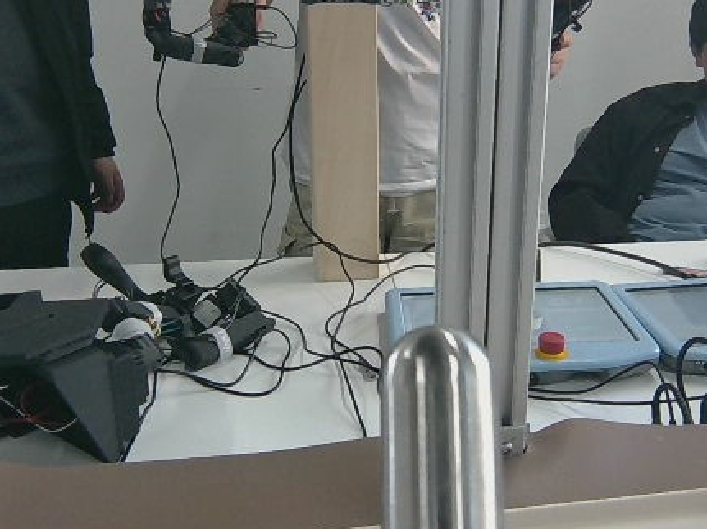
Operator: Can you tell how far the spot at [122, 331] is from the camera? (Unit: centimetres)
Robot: Roughly 70.6 cm.
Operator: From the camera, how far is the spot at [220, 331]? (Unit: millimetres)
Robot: 845 mm.
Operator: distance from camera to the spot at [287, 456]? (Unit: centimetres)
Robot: The depth is 56.8 cm.
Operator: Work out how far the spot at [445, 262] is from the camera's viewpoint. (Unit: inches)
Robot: Roughly 20.9 in from the viewpoint.
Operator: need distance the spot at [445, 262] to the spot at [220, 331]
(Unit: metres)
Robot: roughly 0.385 m
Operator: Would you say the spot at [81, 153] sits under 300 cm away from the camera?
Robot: Yes
